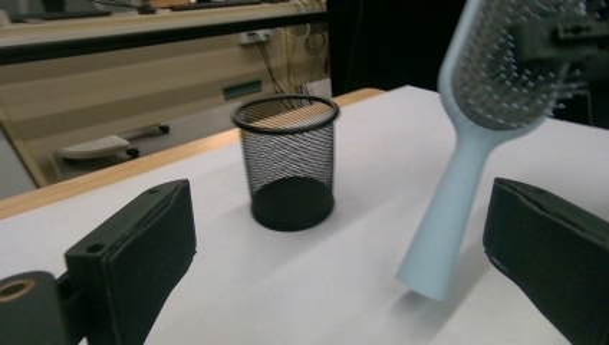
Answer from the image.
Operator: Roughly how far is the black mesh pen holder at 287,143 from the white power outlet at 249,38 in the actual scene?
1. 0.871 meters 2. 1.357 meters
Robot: 2.
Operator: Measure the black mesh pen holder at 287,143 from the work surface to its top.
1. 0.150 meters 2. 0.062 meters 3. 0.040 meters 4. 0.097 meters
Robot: 4.
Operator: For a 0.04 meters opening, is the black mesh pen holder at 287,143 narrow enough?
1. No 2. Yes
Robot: 1.
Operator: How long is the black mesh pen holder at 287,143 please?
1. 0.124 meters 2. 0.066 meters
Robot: 1.
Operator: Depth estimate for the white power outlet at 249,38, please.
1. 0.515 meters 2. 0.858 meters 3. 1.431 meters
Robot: 3.
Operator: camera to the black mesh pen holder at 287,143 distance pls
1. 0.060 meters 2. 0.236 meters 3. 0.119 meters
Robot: 2.
